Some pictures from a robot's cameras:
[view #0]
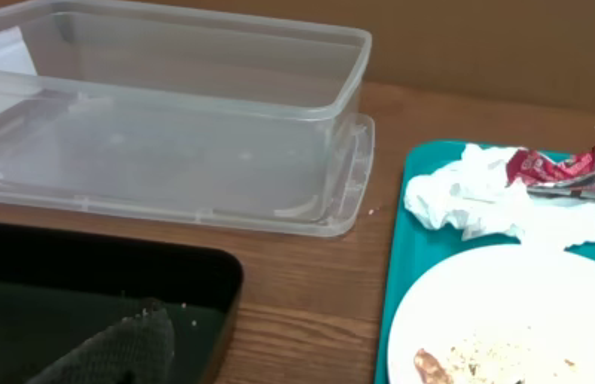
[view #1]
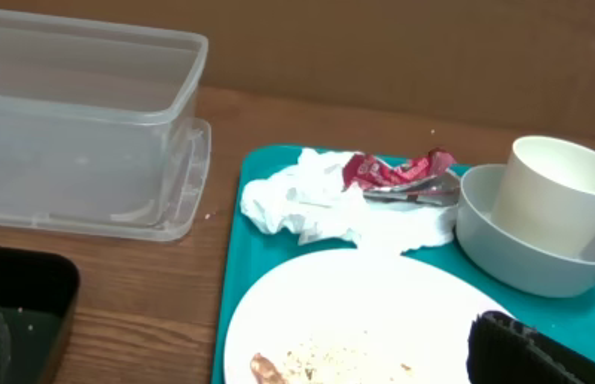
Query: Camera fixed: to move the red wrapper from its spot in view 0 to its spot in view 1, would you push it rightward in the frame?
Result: no
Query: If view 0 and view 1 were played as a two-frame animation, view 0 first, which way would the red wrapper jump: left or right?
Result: left
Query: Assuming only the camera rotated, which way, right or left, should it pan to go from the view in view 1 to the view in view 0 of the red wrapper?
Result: left
